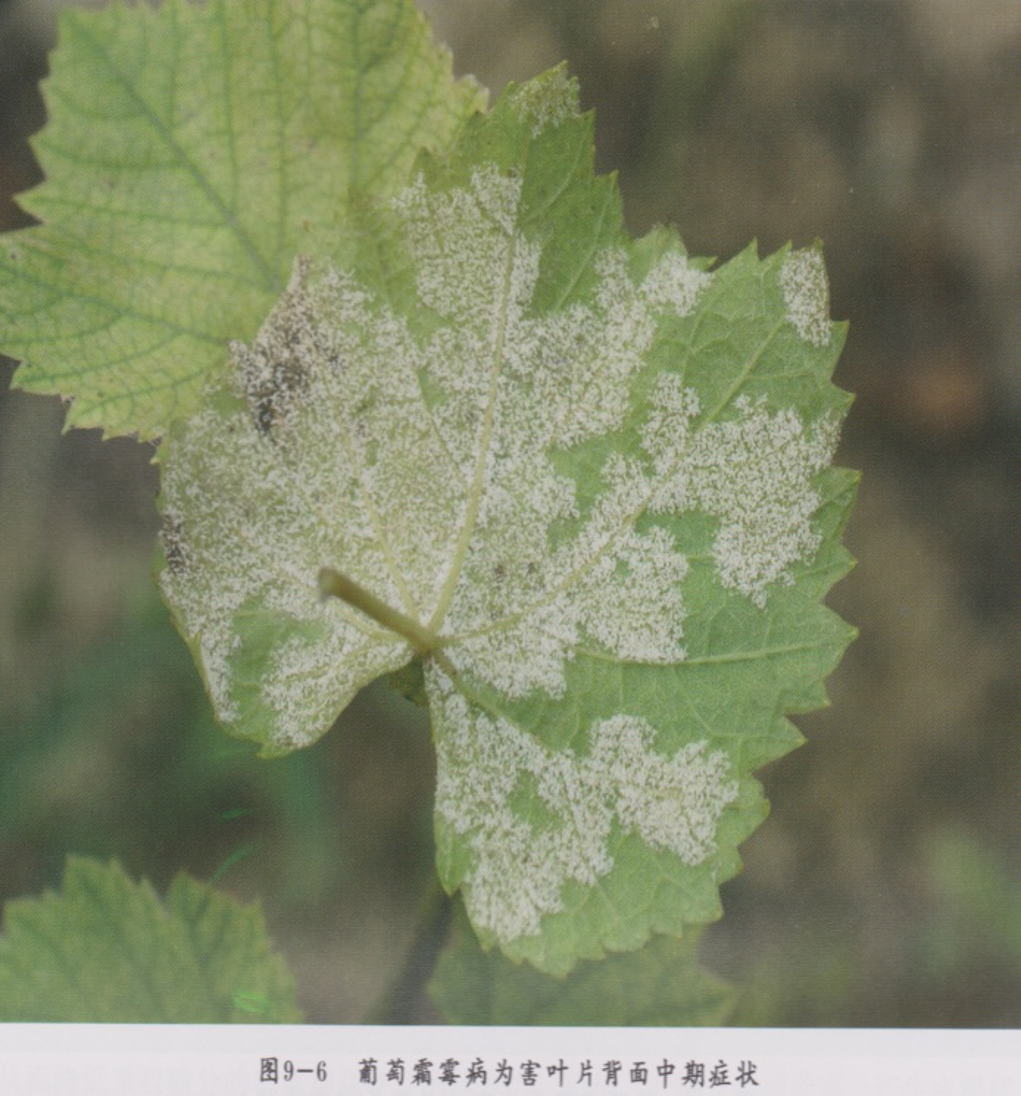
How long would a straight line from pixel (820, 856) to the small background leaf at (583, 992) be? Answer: about 2 in
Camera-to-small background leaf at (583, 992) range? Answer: about 10 in
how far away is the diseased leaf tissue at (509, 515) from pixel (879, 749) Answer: about 4 in
